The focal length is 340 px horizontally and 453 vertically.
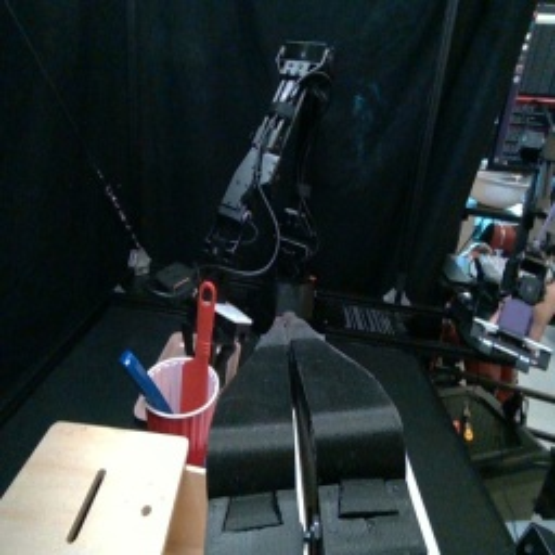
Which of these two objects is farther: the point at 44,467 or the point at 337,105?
the point at 337,105

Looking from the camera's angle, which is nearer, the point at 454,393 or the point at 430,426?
the point at 430,426

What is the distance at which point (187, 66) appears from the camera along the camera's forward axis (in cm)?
80.8

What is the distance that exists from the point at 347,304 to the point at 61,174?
66.3 centimetres

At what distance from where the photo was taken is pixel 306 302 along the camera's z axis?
0.712m

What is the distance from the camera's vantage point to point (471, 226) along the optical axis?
62.11 inches

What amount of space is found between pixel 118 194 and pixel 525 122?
1.136 m

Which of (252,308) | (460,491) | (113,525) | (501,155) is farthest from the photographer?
(501,155)

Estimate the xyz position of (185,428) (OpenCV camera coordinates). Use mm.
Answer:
(-106, 124, 382)

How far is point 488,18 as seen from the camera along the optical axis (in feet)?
2.557

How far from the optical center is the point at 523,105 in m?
0.961

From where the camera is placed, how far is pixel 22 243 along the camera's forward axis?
0.528 meters

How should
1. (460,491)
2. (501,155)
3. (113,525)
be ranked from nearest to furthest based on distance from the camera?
(113,525) < (460,491) < (501,155)

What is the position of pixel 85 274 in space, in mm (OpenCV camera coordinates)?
(-405, -15, 699)

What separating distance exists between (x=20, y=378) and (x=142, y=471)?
0.366 m

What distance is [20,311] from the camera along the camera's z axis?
535 millimetres

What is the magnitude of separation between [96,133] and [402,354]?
0.740m

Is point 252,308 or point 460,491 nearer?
point 460,491

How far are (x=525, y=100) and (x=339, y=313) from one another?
73.6 cm

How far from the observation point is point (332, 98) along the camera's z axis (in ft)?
2.650

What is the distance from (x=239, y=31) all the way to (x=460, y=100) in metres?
0.557

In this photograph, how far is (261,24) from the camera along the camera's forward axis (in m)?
0.780

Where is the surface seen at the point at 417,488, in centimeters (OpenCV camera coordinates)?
(19.7, 21.8, 46.9)
